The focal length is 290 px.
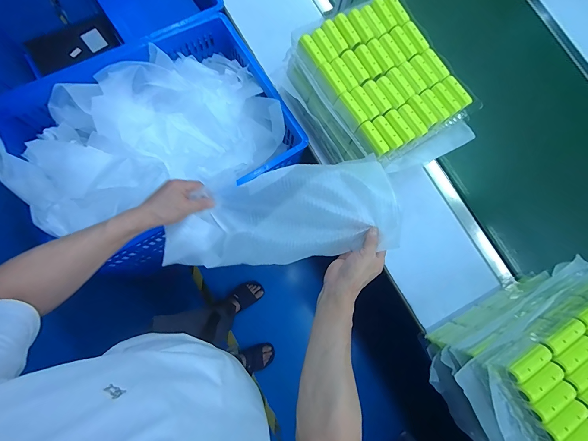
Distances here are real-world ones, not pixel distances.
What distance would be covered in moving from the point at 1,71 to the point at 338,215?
4.211ft

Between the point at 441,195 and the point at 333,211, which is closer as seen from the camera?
the point at 333,211

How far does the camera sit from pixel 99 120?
72.4cm

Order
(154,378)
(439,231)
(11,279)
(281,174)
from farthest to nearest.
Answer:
(439,231), (281,174), (11,279), (154,378)

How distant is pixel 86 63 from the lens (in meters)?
0.758

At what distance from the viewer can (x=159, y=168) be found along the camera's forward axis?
2.320ft

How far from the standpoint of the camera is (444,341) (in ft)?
2.067

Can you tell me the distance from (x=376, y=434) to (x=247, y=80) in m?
1.691

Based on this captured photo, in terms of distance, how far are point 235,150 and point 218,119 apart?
0.100 m

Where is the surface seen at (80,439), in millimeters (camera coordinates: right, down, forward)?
(-152, 156, 210)

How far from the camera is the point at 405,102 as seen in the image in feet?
2.053

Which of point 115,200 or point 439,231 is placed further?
point 439,231

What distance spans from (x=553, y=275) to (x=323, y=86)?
2.137 ft

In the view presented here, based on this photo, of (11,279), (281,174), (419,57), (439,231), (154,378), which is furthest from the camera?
(439,231)

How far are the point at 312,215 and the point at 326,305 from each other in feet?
0.530

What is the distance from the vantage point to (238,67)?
0.826 meters

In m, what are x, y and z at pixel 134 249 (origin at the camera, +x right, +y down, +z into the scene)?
(-0.412, 0.074, 0.763)

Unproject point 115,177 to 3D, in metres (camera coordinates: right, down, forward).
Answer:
(-0.404, -0.097, 0.669)

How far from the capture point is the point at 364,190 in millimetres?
507

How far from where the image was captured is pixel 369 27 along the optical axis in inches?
25.43

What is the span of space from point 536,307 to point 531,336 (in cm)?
10.2

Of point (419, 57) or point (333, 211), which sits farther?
point (419, 57)

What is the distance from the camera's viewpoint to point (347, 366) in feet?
1.359
